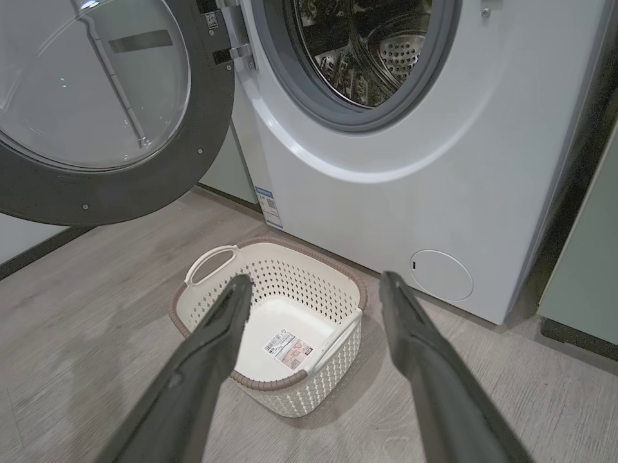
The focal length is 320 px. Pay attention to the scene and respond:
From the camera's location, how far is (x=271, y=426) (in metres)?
0.467

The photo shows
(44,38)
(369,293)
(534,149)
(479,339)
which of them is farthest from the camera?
(369,293)

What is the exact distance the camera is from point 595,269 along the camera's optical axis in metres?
0.363

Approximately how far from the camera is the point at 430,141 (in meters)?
0.426

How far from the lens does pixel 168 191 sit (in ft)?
1.853

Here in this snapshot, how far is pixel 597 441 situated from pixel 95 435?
74.2 centimetres

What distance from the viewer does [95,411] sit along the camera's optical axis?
21.05 inches

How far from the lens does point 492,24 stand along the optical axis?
0.308 m

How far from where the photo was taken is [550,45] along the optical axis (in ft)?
0.897

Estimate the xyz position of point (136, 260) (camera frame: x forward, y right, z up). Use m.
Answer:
(0.895, -0.493, -0.084)

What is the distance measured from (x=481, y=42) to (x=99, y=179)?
0.548 m

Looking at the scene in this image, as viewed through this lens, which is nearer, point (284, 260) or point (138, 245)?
point (284, 260)

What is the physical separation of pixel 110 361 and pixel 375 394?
0.522 m

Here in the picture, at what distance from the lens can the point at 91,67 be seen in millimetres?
414

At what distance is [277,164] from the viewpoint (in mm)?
673

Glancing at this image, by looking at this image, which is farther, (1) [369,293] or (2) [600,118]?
(1) [369,293]

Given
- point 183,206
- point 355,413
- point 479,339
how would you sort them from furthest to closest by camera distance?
point 183,206, point 479,339, point 355,413

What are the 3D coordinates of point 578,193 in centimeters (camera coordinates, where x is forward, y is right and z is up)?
(40.8, 36.5, 5.2)

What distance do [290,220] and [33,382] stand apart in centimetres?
63.6

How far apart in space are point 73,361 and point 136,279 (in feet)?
0.776

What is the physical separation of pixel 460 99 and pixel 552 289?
28.4 cm

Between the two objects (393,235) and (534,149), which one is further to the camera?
(393,235)

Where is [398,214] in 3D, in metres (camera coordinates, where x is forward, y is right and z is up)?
(0.521, 0.149, 0.027)
